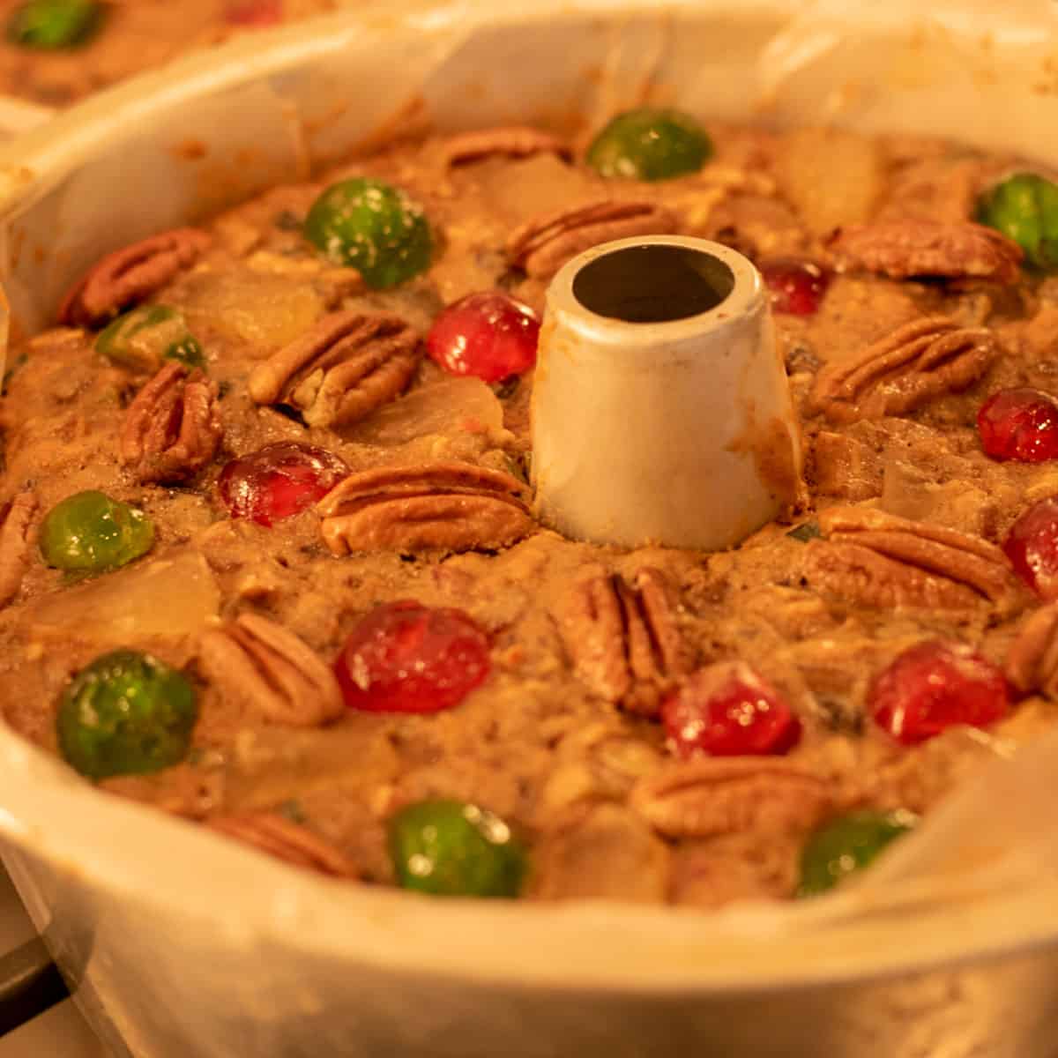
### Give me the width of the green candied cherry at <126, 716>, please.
1.9cm

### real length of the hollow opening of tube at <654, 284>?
2.4cm

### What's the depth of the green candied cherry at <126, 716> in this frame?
32.2cm

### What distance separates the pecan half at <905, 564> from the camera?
33.6cm

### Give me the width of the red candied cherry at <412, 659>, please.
2.1cm

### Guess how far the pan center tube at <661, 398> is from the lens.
34.0cm

